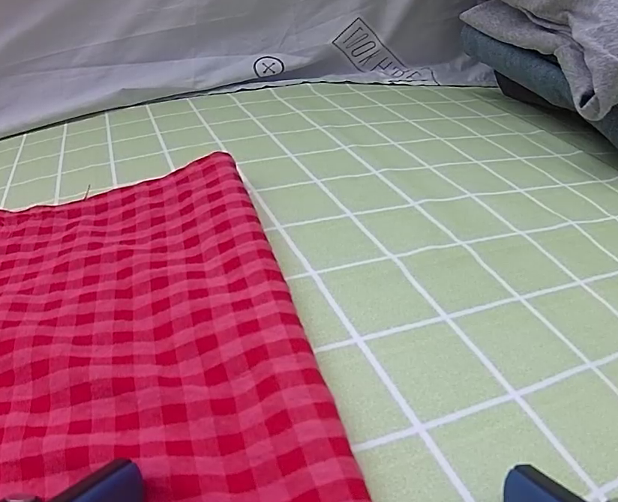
The image puts point x=247, y=145 at a depth of 40 centimetres.
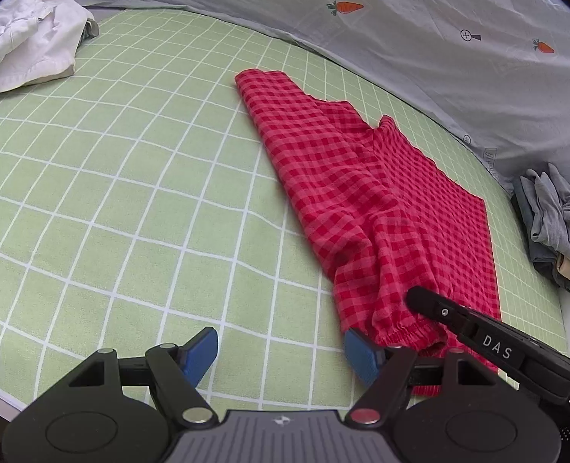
The image puts point x=132, y=293 at a depth of 17 centimetres.
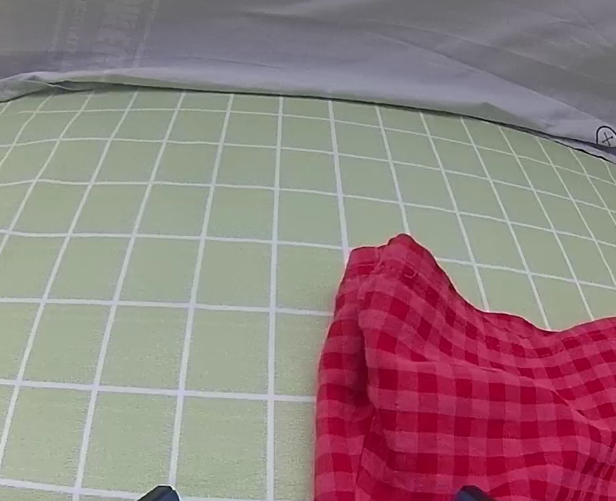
The image puts point x=35, y=217 at a depth of 27 centimetres.
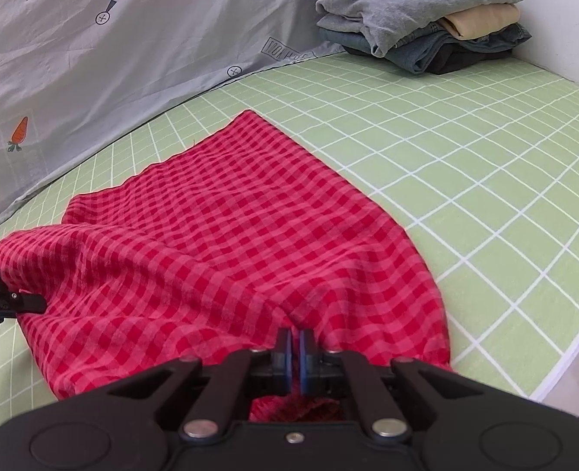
The image puts point x=506, y=289 at a depth of 17 centimetres.
